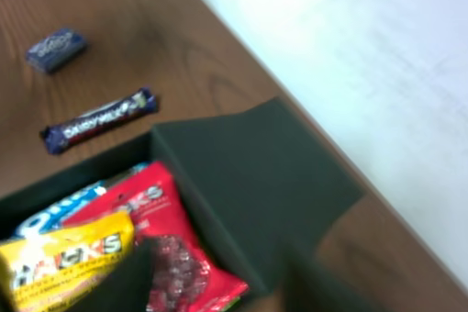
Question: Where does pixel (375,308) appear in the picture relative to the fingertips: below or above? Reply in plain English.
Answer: Pixel (375,308) appears below the fingertips in the picture.

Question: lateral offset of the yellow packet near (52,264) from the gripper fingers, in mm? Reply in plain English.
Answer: The sideways correction needed to align the end effector with the yellow packet near (52,264) is 132 millimetres to the left.

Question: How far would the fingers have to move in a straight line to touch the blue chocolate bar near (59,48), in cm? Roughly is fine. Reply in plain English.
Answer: The distance separating the blue chocolate bar near (59,48) from the fingertips is 43 centimetres.

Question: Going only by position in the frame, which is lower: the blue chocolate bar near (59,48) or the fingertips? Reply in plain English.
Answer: The fingertips are lower in the frame.

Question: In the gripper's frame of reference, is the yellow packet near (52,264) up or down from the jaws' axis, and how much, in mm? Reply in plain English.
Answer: The up/down move of the end effector in its own frame that lines it up with the yellow packet near (52,264) is 118 millimetres down.

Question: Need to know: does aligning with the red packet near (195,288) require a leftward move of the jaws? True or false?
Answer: true

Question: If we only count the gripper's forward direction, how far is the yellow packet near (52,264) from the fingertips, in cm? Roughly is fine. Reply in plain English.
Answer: The forward distance from the fingertips along the approach axis to the yellow packet near (52,264) is 11 centimetres.

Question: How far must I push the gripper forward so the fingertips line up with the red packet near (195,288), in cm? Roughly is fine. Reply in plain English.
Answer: Ignoring sideways offset, the red packet near (195,288) is ahead of the fingertips along the gripper's pointing direction by 12 centimetres.

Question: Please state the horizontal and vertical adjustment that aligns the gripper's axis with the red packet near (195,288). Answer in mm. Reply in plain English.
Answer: The sideways and vertical offset from the gripper's axis to the red packet near (195,288) is 16 millimetres to the left and 159 millimetres down.

